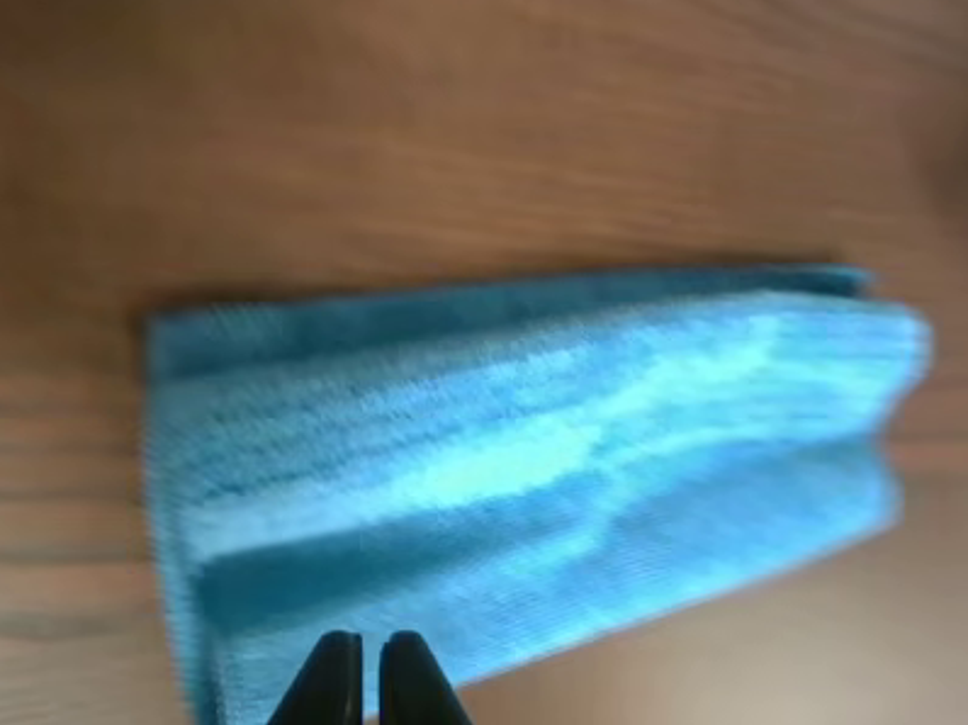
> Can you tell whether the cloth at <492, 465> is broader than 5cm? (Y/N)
Y
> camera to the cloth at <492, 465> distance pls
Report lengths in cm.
23.5cm
